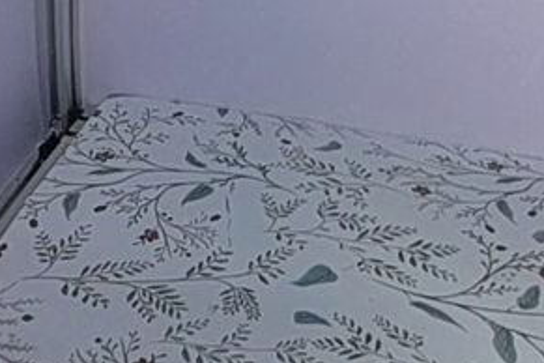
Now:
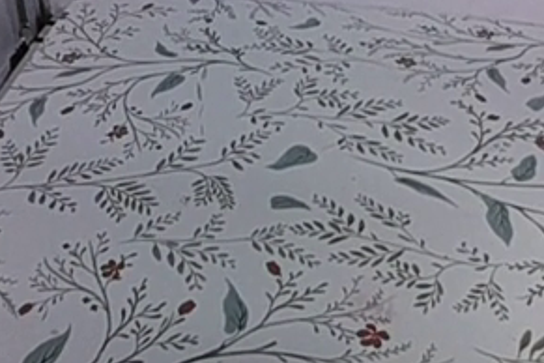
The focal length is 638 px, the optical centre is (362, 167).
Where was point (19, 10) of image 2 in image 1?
[52, 101]
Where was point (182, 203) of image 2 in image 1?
[210, 310]
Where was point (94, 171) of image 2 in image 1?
[126, 271]
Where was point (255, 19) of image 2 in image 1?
[280, 137]
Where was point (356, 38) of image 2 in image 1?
[375, 164]
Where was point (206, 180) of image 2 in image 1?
[233, 291]
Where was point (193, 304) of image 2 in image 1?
out of view
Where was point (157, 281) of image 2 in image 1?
out of view
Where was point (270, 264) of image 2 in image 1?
out of view
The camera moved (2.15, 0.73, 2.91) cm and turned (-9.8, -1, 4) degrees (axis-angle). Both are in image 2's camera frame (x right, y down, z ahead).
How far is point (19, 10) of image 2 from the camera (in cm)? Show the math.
Same point in image 1: (52, 101)
Lens distortion: too large to triangulate
Depth ≈ 51.5 cm
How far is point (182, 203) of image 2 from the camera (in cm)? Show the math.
Same point in image 1: (210, 310)
Lens distortion: small
Without the rotation = (210, 310) rotated by (9.8, 1, -4) degrees = (232, 208)
Shift in x = 232 - 182 = 50 px
Pixels from centre = 232 - 362 = -130 px
Depth = (focal length × move right - pixels from centre × move ahead) / shift = (638 × 2.15 - (-130) × 2.91) / 50 = (1371.7 - (-378.3)) / 50 = 1750 / 50 = 35.0 cm
